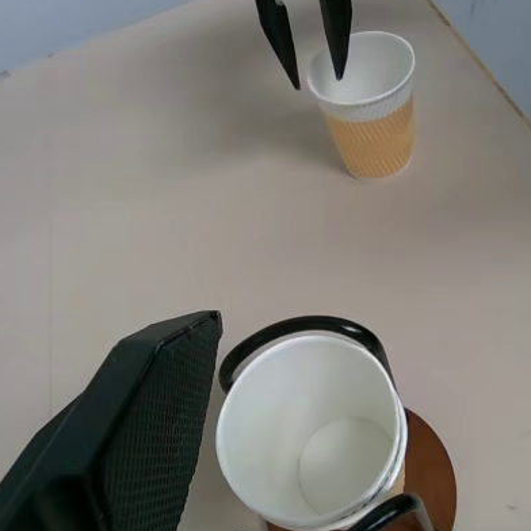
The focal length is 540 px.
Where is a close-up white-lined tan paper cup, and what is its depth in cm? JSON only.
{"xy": [365, 106], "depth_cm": 32.9}
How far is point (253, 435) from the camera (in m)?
0.229
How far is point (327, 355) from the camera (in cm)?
22.5
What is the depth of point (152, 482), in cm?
7.2
